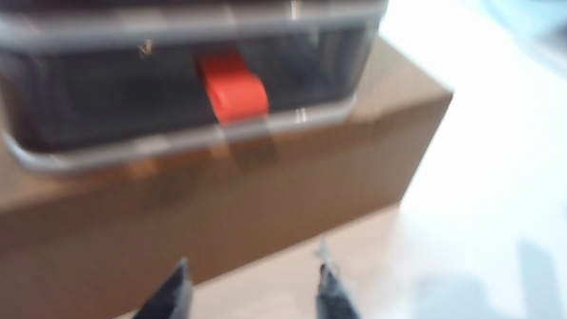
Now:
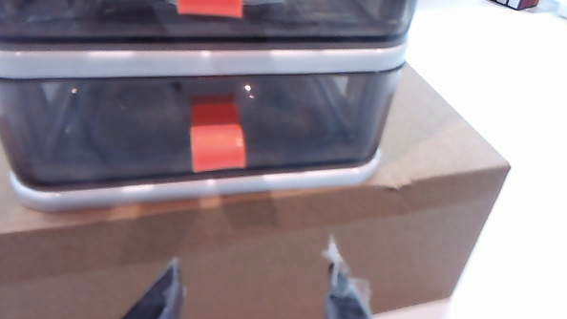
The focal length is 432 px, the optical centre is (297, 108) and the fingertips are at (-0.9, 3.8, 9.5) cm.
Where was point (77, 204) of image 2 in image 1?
[93, 167]
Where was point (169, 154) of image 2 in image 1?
[183, 108]
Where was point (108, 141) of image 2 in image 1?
[122, 101]
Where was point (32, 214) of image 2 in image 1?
[47, 182]
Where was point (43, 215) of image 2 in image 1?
[59, 181]
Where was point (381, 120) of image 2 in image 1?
[362, 64]
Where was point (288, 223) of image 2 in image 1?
[286, 162]
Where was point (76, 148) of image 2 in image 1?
[92, 110]
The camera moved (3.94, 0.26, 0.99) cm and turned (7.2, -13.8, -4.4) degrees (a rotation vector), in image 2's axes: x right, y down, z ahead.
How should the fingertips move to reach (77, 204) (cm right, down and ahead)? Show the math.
Same point in image 1: (93, 167)
Lens distortion: small
Without the rotation = (93, 167) rotated by (-7.2, 13.8, 4.4) degrees = (201, 205)
Disparity in x = 201 - 77 = 124 px
Pixels from centre = 201 - 297 = -96 px
Depth = (focal length * move right - pixels from centre * move ahead) / disparity = (432 * 3.94 - (-96) * 0.99) / 124 = (1702.08 - (-95.04)) / 124 = 1797.12 / 124 = 14.5 cm
Right of the camera = (x - centre x) * depth / focal length = (77 - 297) * 14.5 / 432 = -7.4 cm
Down from the camera = (y - centre y) * depth / focal length = (204 - 108) * 14.5 / 432 = 3.2 cm
From the fingertips = (right, down, depth) - fingertips = (-7.4, 3.2, 14.5) - (-0.9, 3.8, 9.5) = (-6.5, -0.6, 5.0) cm
Between the fingers? no
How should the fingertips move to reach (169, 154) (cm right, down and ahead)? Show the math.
Same point in image 1: (183, 108)
Lens distortion: small
Without the rotation = (183, 108) rotated by (-7.2, 13.8, 4.4) degrees = (287, 157)
Disparity in x = 287 - 169 = 118 px
Pixels from centre = 287 - 297 = -10 px
Depth = (focal length * move right - pixels from centre * move ahead) / disparity = (432 * 3.94 - (-10) * 0.99) / 118 = (1702.08 - (-9.9)) / 118 = 1711.98 / 118 = 14.5 cm
Right of the camera = (x - centre x) * depth / focal length = (169 - 297) * 14.5 / 432 = -4.3 cm
Down from the camera = (y - centre y) * depth / focal length = (154 - 108) * 14.5 / 432 = 1.5 cm
From the fingertips = (right, down, depth) - fingertips = (-4.3, 1.5, 14.5) - (-0.9, 3.8, 9.5) = (-3.4, -2.3, 5.0) cm
Between the fingers? no
